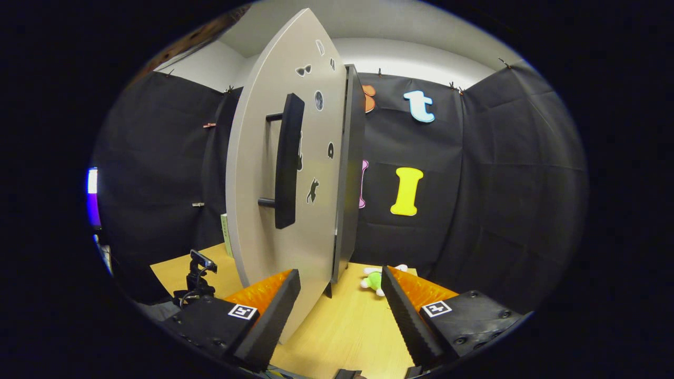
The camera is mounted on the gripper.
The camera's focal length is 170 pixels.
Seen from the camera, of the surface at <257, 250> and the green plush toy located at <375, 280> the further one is the green plush toy located at <375, 280>.
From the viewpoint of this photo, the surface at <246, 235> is 13.4 centimeters away.
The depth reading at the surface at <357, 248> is 93.7 centimeters.
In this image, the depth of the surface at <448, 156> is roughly 79.1 centimeters.
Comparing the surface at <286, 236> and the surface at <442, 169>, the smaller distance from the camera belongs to the surface at <286, 236>.
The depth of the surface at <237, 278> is 58.0 centimeters.
